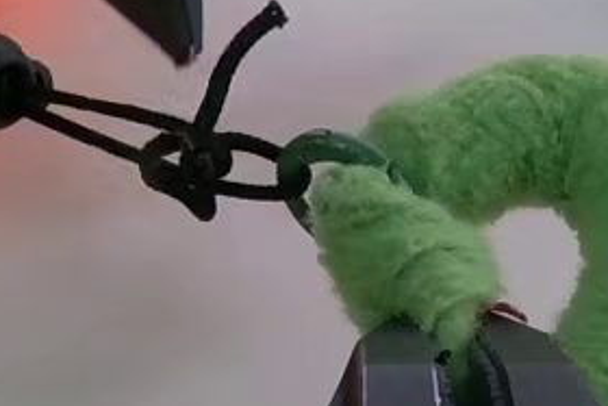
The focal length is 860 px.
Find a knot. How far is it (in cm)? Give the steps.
Position in the image: (400, 255)
Edge pixels: (354, 319), (432, 203)
Apparent span = √((432 - 354)² + (319 - 203)²) = 140 px
Physical span ≈ 1.7 cm
Depth = focal length · physical span / apparent span = 860 · 1.7 / 140 = 10.4 cm
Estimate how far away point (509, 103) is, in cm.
12.0
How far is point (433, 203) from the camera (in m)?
0.108
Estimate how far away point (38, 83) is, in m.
0.164
